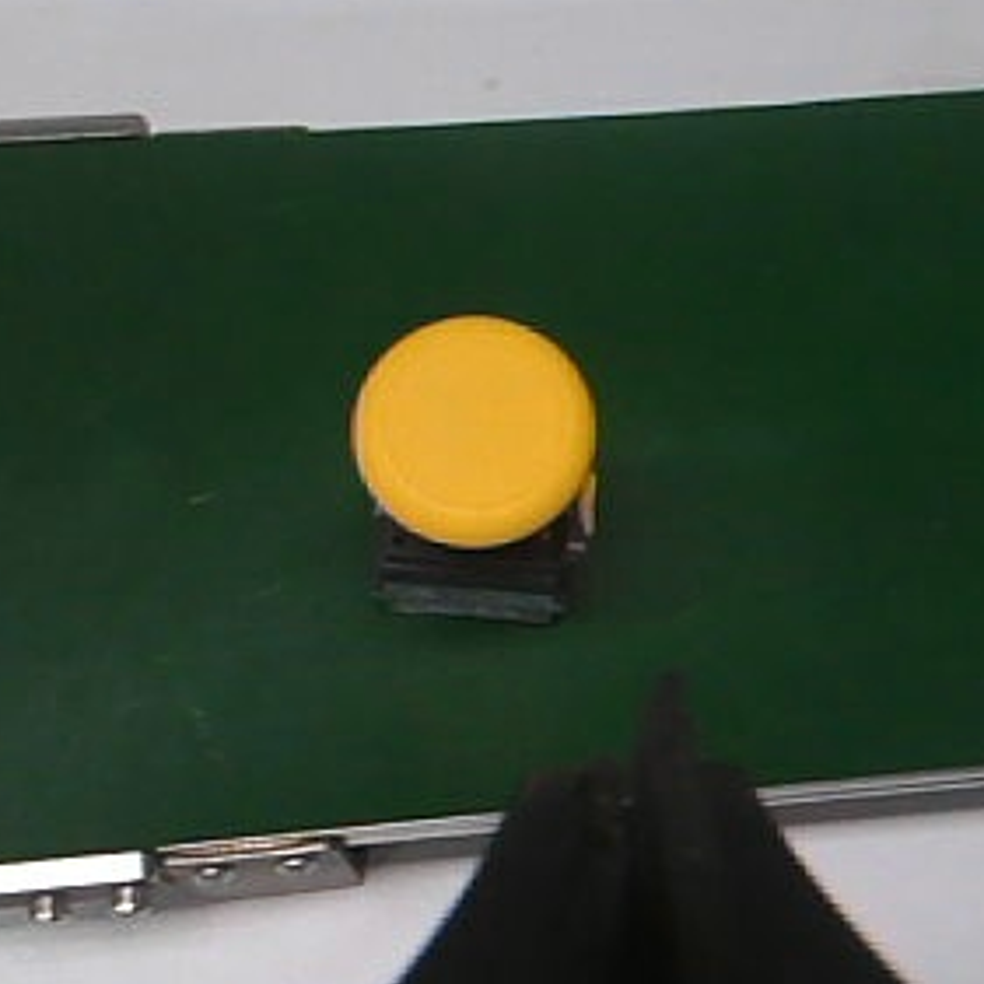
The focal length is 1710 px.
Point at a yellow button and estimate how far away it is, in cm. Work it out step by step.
Location: (470, 418)
Edges: (355, 432), (593, 432)
Size in the image = 593 - 355 = 238 px
Real size: about 4.0 cm
Distance = focal length * real size / size in the image = 1710 * 4.0 / 238 = 28.7 cm
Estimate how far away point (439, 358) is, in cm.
29.2
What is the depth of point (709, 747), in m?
0.330
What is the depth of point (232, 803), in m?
0.322
